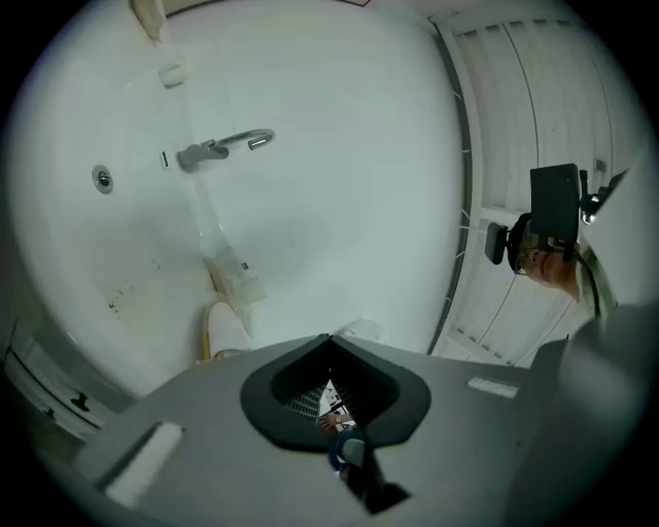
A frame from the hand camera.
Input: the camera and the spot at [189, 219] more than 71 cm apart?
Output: no
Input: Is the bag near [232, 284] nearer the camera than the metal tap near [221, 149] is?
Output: no
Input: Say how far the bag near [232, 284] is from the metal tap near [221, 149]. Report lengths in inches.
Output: about 14 in
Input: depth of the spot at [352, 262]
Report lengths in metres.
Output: about 0.73 m
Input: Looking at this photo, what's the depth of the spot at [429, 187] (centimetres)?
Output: about 83 cm
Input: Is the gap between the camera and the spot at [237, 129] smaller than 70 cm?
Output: yes
